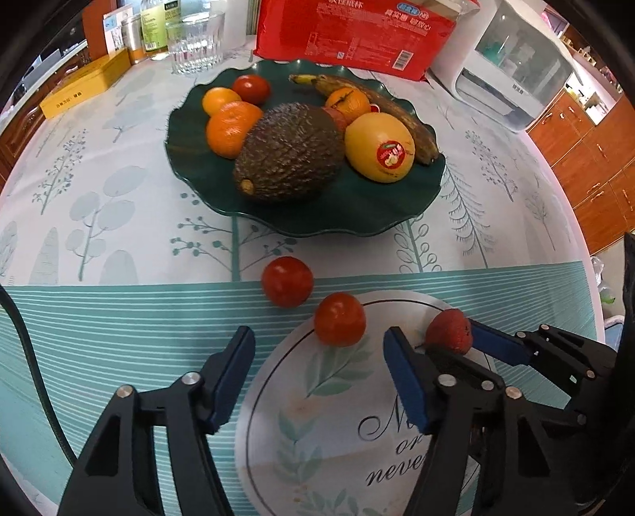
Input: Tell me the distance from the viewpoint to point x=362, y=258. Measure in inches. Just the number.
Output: 6.4
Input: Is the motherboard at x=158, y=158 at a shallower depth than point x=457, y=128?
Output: Not visible.
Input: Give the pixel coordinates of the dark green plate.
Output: x=349, y=214
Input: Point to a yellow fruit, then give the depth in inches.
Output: x=378, y=146, 5.7 inches
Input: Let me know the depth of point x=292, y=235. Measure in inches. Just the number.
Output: 5.2
